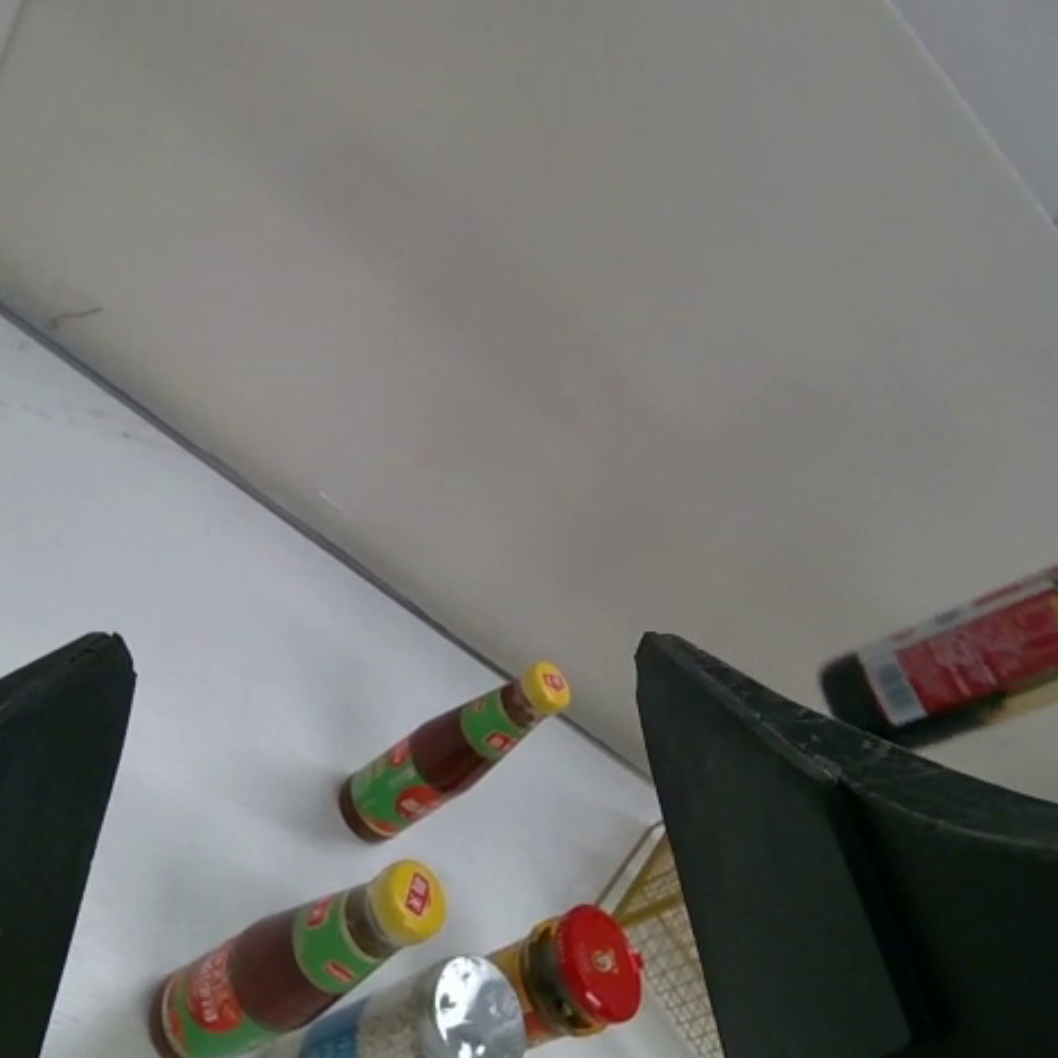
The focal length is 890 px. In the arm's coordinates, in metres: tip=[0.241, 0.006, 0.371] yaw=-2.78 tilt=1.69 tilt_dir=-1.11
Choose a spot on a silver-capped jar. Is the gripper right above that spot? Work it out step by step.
Silver-capped jar: pixel (447, 1025)
Going straight down, the gripper lands: left of the image
Gap right in the image ≈ 0.207 m
Gap up in the image ≈ 0.050 m
Image right, in the arm's axes = (cos(yaw), sin(yaw)) = (cos(-2.78), sin(-2.78)) = (-0.935, -0.354)
Image up, in the arm's axes = (-sin(yaw), cos(yaw)) = (0.354, -0.935)
Move = gap right × image right + gap up × image up = 0.207 × (-0.935, -0.354) + 0.050 × (0.354, -0.935) = (-0.176, -0.120) m
New position = tip + move = (0.241, 0.006) + (-0.176, -0.120) = (0.065, -0.114) m
Length of the move = √((-0.176)² + (-0.120)²) = 0.213 m
Lined up (within 0.02 m)? 0.213 ≥ 0.02, so no
